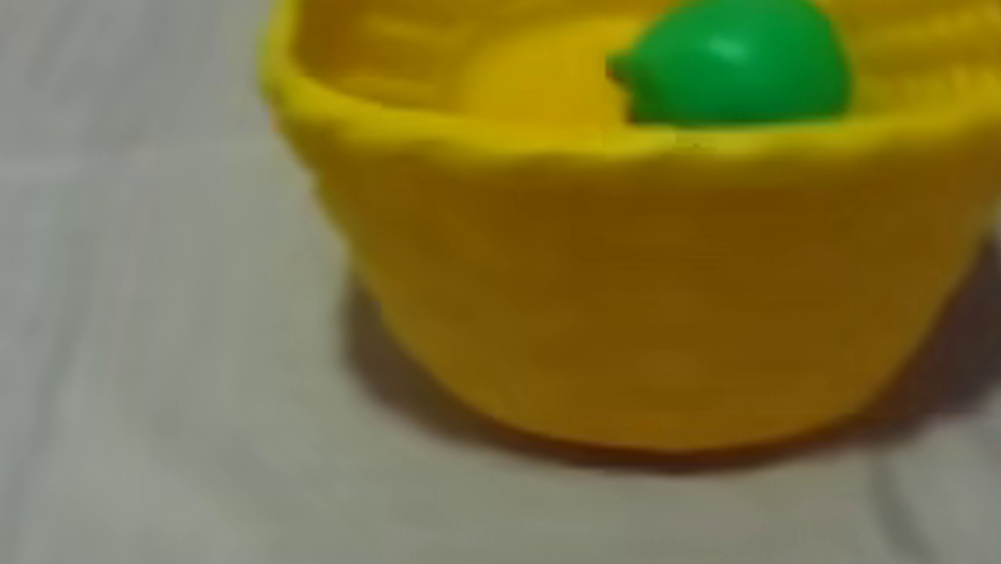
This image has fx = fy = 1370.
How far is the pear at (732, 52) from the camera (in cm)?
39.1
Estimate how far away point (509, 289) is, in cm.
28.6
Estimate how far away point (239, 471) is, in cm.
34.4
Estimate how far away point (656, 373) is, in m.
0.303
